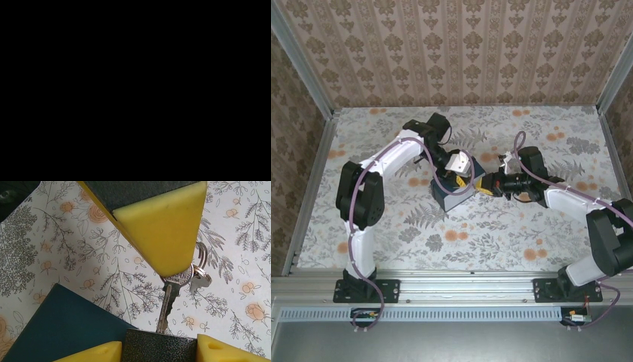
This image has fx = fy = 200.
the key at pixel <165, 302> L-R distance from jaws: right by 0.005 m
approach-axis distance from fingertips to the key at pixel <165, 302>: 0.017 m
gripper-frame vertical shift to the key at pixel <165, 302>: up by 0.014 m
